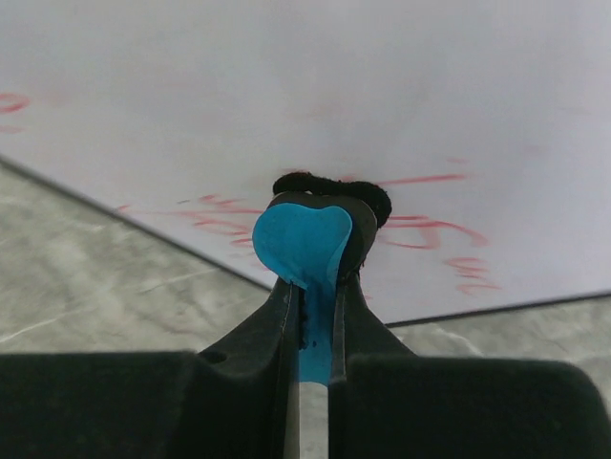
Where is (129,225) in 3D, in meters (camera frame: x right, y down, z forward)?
(-0.087, -0.002, 0.213)

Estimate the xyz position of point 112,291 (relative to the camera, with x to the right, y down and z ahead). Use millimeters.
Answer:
(-97, 31, 217)

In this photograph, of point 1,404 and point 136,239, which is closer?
point 1,404

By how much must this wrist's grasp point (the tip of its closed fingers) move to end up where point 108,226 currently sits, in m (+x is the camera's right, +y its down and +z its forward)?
(-0.103, -0.020, 0.062)

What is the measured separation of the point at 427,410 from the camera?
1.23 inches

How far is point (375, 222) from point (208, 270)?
0.408 ft

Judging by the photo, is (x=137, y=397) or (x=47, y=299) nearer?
(x=137, y=397)

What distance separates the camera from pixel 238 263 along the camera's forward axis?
0.734ft

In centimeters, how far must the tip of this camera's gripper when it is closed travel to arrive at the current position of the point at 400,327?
13.6

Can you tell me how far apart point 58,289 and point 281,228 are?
14.6 cm

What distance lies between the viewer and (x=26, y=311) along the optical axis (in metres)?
0.209

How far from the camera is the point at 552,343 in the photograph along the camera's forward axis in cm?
30.3

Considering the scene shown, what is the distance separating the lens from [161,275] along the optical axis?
22.1 cm

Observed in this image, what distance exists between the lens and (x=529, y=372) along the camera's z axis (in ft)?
0.107

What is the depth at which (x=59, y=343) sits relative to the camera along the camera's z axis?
0.215 m

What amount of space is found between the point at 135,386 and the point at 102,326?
8.18 inches

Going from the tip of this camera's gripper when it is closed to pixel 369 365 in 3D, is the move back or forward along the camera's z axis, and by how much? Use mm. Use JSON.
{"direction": "back", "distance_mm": 115}

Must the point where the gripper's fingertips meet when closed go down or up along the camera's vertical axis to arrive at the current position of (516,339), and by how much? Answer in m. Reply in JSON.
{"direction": "down", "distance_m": 0.063}

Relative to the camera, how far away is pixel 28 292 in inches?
8.16

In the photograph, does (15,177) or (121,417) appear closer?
(121,417)

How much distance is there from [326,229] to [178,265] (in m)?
0.128

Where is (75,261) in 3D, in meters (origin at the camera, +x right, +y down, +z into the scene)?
(-0.111, 0.015, 0.210)

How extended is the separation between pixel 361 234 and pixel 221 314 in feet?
0.454

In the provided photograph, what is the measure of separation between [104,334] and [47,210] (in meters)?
0.067

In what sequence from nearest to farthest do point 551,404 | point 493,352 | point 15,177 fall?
point 551,404 < point 15,177 < point 493,352

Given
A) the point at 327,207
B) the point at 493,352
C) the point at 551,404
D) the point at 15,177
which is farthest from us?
the point at 493,352

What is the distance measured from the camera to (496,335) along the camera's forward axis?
28.7 cm
